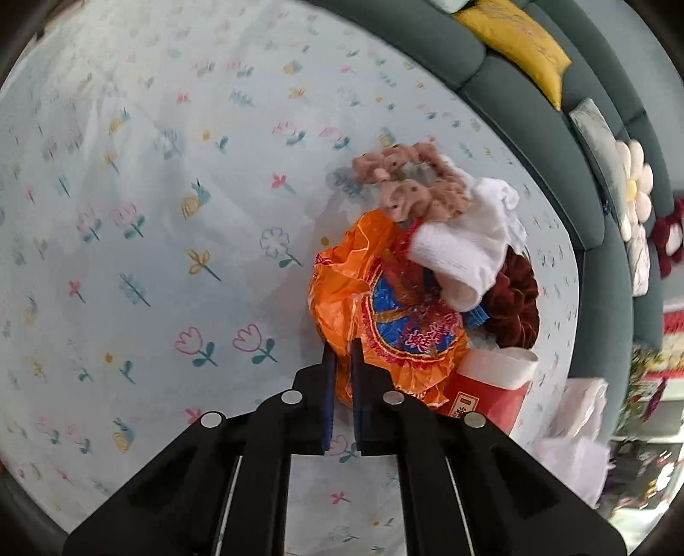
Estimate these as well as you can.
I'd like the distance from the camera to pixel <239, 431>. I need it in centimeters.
6.7 cm

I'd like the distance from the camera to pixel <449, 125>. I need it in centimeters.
20.4 cm

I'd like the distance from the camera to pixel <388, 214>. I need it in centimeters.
12.4 cm

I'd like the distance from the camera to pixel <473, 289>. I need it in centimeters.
12.2 cm

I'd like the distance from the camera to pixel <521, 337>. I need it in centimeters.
15.7 cm

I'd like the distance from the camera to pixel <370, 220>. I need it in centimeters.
12.7 cm

